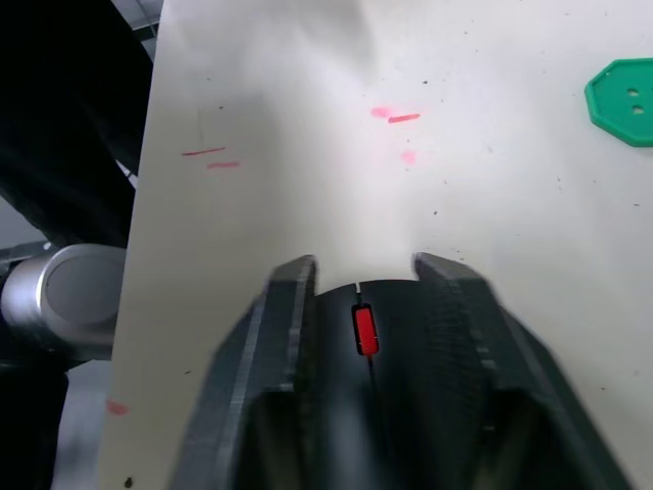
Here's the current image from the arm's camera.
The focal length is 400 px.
What depth would a depth sensor at the camera report for the surface at 300,127? Report lengths in centimeters.
19
What depth would a depth sensor at the camera report for the surface at 9,360? Report lengths in centimeters.
26
What depth would a depth sensor at the camera report for the surface at 173,111? Report lengths in centimeters.
21
